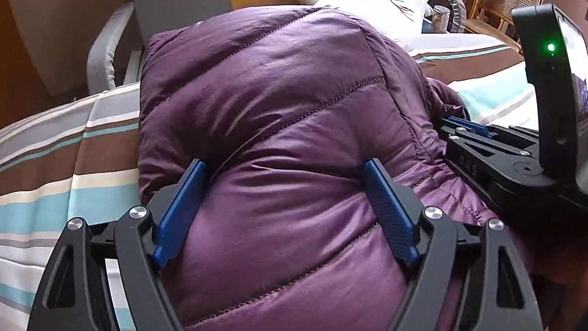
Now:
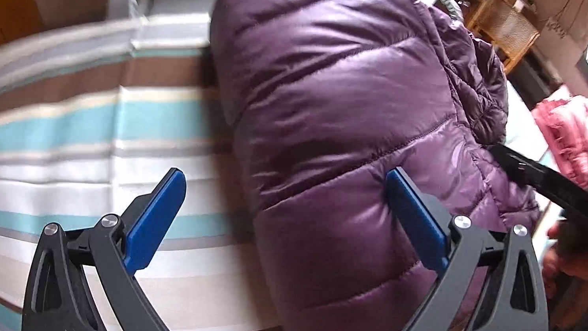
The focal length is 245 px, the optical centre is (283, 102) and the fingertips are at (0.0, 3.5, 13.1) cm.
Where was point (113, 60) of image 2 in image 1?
[71, 141]
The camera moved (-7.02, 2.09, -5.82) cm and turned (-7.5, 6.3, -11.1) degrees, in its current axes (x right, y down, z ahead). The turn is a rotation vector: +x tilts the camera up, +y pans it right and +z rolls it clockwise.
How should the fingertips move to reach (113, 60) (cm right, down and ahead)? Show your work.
Match in image 1: (71, 141)
Lens distortion: too large to triangulate
Depth ≈ 23.0 cm
Right of the camera ≈ -19.6 cm
Down from the camera ≈ -4.8 cm
Offset = (right, down, depth) − fingertips = (-19.6, -4.8, 23.0) − (0.0, 3.5, 13.1) = (-19.6, -8.3, 9.9) cm
Would the fingertips close on that exact spot? no
